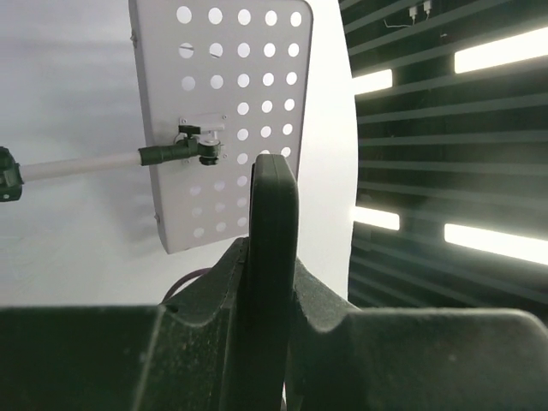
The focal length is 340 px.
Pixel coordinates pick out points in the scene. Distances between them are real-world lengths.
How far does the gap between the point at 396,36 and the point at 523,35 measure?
0.731 meters

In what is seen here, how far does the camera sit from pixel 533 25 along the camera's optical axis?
59.69 inches

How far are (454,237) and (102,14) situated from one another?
210.3 centimetres

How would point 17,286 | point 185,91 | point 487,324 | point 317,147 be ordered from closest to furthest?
point 487,324
point 185,91
point 17,286
point 317,147

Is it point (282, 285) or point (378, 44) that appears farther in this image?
point (378, 44)

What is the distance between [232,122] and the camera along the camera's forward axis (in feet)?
1.761

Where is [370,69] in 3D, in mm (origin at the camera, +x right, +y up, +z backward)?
(726, 980, -2358)

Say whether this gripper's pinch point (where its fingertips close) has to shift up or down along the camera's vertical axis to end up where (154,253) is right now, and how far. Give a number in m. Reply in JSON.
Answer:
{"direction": "down", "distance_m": 0.072}

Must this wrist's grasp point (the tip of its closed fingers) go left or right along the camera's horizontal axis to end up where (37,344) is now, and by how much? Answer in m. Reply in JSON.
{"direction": "left", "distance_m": 0.020}

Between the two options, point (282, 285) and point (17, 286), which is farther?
point (17, 286)

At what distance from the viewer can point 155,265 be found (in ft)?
2.195

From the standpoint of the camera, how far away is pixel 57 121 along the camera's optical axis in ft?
1.814

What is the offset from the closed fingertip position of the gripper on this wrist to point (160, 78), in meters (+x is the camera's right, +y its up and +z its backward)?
(-0.144, 0.195, -0.304)

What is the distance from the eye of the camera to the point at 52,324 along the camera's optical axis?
0.106 feet

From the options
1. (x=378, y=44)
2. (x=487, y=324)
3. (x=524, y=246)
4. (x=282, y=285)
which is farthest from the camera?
(x=378, y=44)

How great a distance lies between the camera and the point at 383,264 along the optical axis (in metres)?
2.584

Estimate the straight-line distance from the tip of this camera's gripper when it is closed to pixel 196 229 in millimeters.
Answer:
470

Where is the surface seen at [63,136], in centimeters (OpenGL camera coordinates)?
(-34.4, 12.1, -56.0)

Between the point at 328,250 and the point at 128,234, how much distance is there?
492 millimetres

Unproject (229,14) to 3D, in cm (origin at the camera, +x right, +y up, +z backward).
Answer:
(-5.2, 26.7, -45.8)

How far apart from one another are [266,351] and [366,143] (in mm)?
2603

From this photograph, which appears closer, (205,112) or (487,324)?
(487,324)

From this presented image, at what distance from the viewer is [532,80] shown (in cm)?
156.2

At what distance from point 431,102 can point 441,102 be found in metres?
0.069

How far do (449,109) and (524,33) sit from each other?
1.505 ft

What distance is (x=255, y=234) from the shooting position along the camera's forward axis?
95mm

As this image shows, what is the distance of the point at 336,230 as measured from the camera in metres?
0.873
